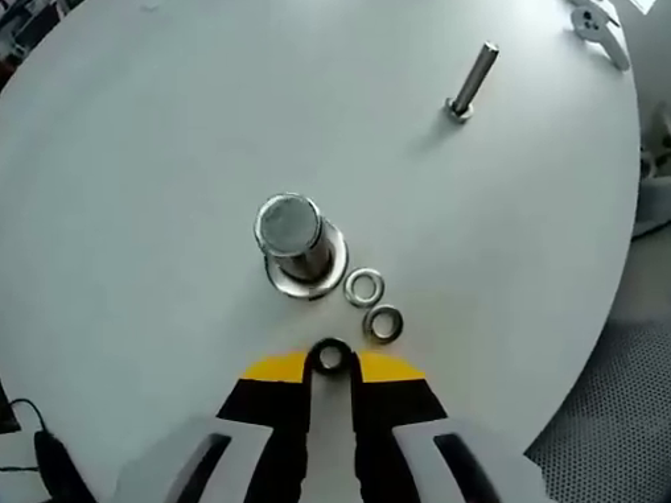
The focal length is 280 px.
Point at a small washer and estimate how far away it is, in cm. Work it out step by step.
Pixel: (363, 302)
Edge pixels: (344, 287), (383, 287)
Span in pixels = 383 − 344 = 39 px
Physical span ≈ 1.9 cm
Depth = focal length × physical span / span in pixels = 280 × 1.9 / 39 = 13.6 cm
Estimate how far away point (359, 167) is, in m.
0.151
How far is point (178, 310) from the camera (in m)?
0.132
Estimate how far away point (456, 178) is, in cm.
14.8
